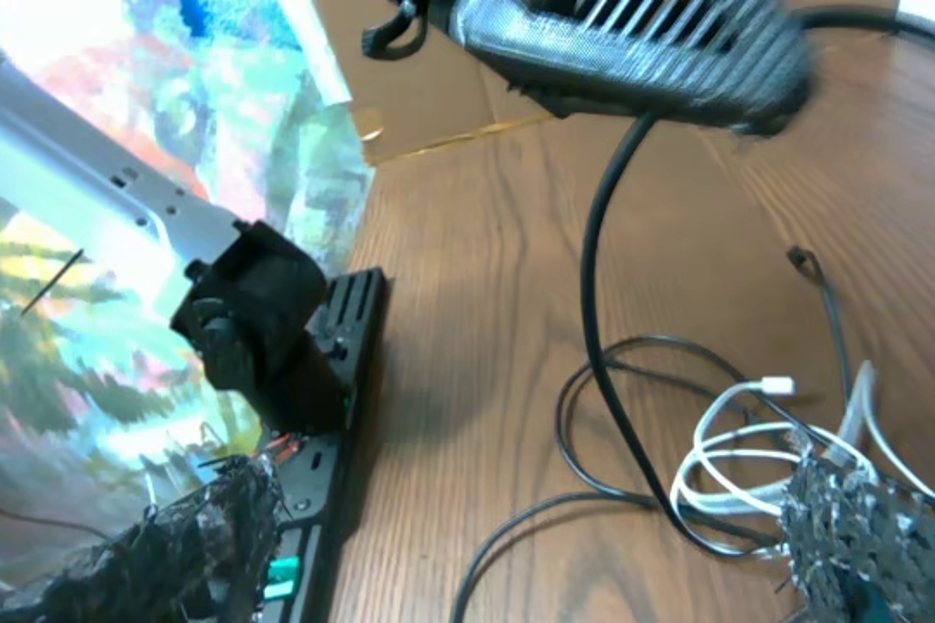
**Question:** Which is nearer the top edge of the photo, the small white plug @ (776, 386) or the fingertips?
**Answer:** The small white plug @ (776, 386)

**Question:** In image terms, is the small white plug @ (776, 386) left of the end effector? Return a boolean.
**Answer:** False

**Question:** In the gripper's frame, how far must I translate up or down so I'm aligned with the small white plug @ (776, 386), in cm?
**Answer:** 13.4 down

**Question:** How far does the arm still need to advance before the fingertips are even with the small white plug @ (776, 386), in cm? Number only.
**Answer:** 25.1

